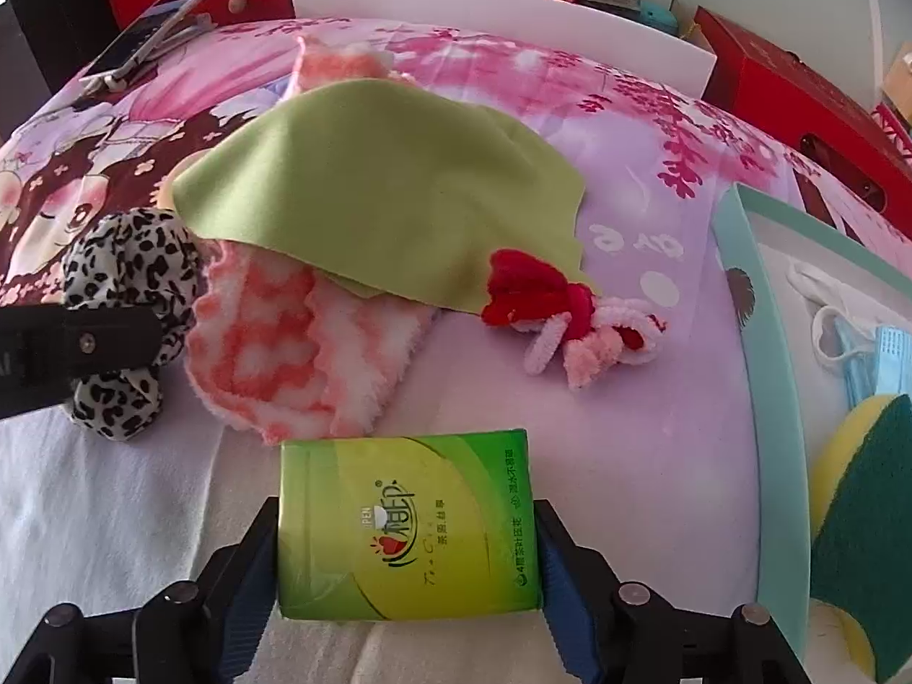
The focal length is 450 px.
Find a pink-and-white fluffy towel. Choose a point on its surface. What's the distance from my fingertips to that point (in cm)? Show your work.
Where the fingertips would meet: pixel (406, 511), depth: about 12.9 cm
Pink-and-white fluffy towel: pixel (281, 356), depth: about 12.8 cm
Ahead = object depth - fingertip depth = 12.8 - 12.9 = -0.1 cm
Right of the fingertips: about -3.7 cm
Down from the fingertips: about -4.6 cm
Distance = sqrt(ahead^2 + right^2 + down^2) = sqrt((-0.1)^2 + (-3.7)^2 + (-4.6)^2) = 5.9 cm
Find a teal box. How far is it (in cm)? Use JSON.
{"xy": [764, 385], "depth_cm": 12.5}
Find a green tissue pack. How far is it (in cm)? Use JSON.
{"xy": [407, 515], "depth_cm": 10.1}
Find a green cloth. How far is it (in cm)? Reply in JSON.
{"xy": [382, 190], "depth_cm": 12.2}
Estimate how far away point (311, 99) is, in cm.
10.0
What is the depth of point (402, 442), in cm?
10.9
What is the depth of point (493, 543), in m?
0.097
